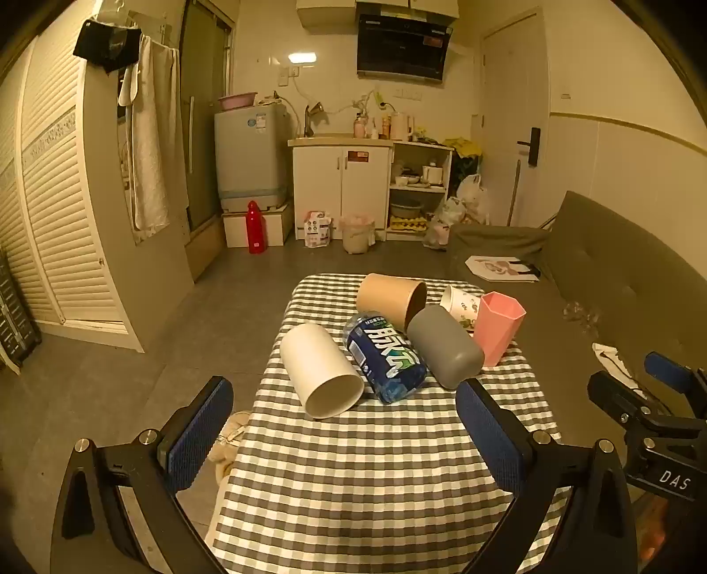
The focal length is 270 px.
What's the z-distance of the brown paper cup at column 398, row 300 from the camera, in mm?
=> 376 mm
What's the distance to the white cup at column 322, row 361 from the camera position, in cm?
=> 27.7 cm
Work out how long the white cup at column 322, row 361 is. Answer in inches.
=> 4.5 in
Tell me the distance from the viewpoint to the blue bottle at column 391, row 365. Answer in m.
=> 0.278 m
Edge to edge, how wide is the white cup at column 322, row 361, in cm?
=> 6.4 cm
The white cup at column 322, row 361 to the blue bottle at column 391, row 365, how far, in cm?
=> 7.2 cm
